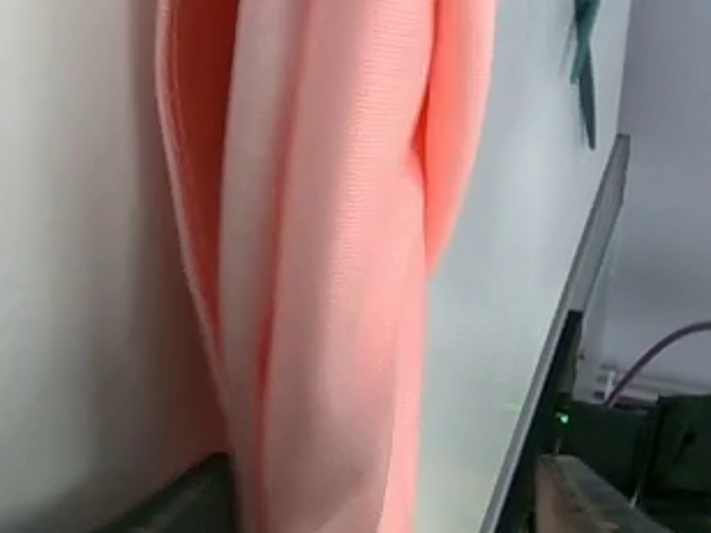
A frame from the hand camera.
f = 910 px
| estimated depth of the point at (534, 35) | 363 mm |
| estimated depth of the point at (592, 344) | 792 mm |
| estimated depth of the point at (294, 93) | 119 mm |
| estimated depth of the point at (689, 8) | 671 mm |
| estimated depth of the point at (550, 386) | 597 mm |
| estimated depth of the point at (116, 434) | 134 mm |
